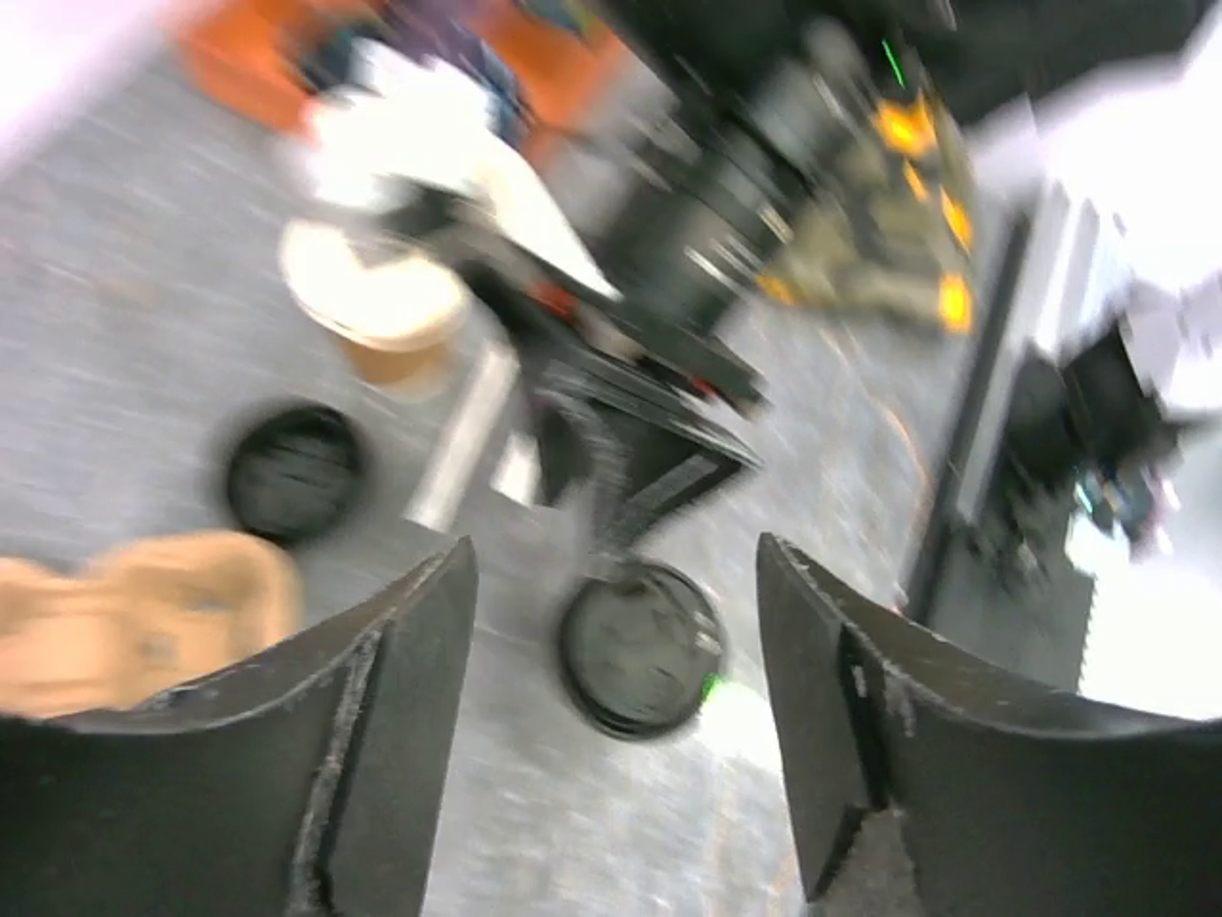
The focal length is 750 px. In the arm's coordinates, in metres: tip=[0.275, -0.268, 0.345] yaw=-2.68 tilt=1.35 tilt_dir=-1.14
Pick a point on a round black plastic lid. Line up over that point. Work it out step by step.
Round black plastic lid: pixel (642, 640)
Going straight down, the gripper lands at: (541, 740)
Gap right in the image: about 0.043 m
Gap up in the image: about 0.035 m
Image right, in the arm's axes = (cos(yaw), sin(yaw)) = (cos(-2.68), sin(-2.68)) = (-0.895, -0.445)
Image up, in the arm's axes = (-sin(yaw), cos(yaw)) = (0.445, -0.895)
Move = gap right * image right + gap up * image up = 0.043 * (-0.895, -0.445) + 0.035 * (0.445, -0.895) = (-0.023, -0.050) m
Goal = tip + move = (0.275, -0.268) + (-0.023, -0.050) = (0.252, -0.318) m
Length of the move = sqrt((-0.023)^2 + (-0.050)^2) = 0.055 m
Lined up before moving (within 0.02 m)? 0.055 >= 0.02, so no
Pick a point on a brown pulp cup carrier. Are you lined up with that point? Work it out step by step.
Brown pulp cup carrier: pixel (163, 612)
Going straight down, the gripper lands at: (541, 740)
Gap right in the image: about -0.215 m
Gap up in the image: about 0.060 m
Image right, in the arm's axes = (cos(yaw), sin(yaw)) = (cos(-2.68), sin(-2.68)) = (-0.895, -0.445)
Image up, in the arm's axes = (-sin(yaw), cos(yaw)) = (0.445, -0.895)
Move = gap right * image right + gap up * image up = -0.215 * (-0.895, -0.445) + 0.060 * (0.445, -0.895) = (0.219, 0.042) m
Goal = tip + move = (0.275, -0.268) + (0.219, 0.042) = (0.494, -0.226) m
Length of the move = sqrt(0.219^2 + 0.042^2) = 0.223 m
Lined up (within 0.02 m)? 0.223 >= 0.02, so no
